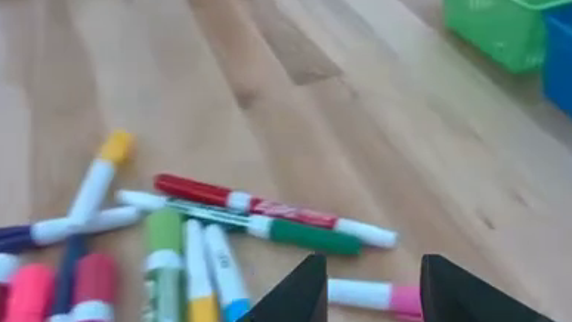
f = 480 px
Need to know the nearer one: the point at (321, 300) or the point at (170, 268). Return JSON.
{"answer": "point at (321, 300)"}
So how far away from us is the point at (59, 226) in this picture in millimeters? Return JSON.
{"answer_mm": 255}
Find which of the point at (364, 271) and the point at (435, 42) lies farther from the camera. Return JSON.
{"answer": "point at (435, 42)"}
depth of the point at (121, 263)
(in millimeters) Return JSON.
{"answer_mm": 247}
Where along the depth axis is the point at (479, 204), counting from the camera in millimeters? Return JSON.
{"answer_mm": 257}
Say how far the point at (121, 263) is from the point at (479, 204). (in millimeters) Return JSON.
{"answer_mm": 192}
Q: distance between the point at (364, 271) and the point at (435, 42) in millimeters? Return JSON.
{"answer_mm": 225}
